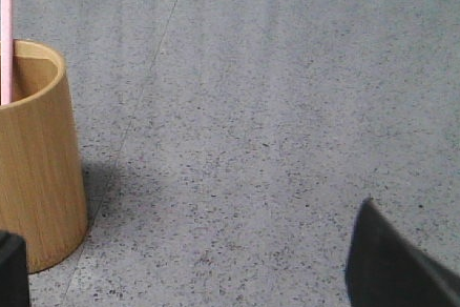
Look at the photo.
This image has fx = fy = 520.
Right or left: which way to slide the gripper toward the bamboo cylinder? left
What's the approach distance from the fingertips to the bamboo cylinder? about 16.0 cm
